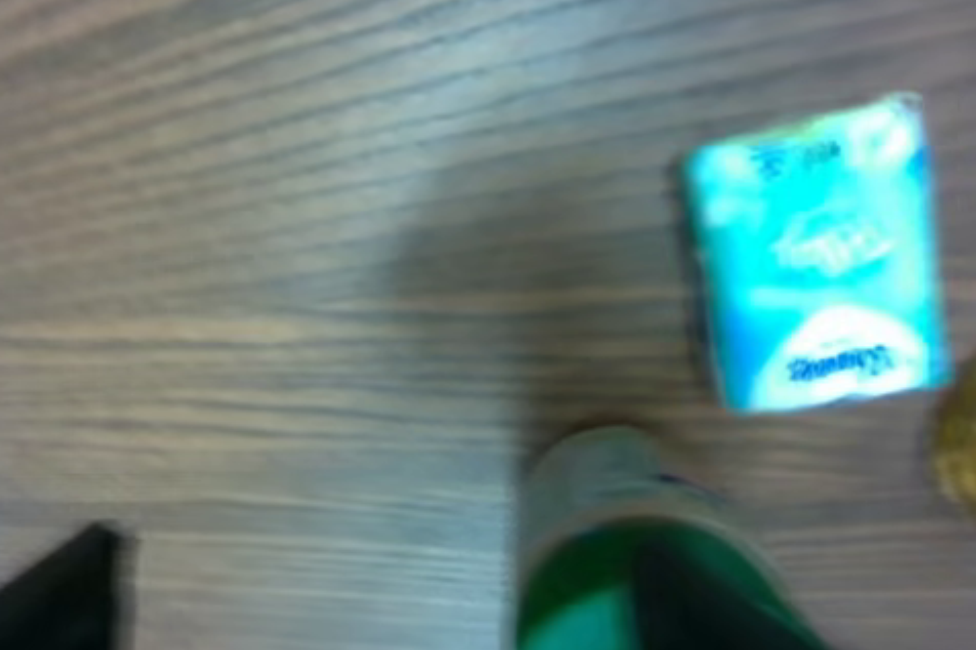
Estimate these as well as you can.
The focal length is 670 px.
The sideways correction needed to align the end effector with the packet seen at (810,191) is 10.3 centimetres to the right.
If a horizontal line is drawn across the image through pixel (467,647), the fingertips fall above it.
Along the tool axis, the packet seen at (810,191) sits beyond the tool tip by 9.0 centimetres.
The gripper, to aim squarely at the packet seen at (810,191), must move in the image up.
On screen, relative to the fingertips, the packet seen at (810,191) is higher.
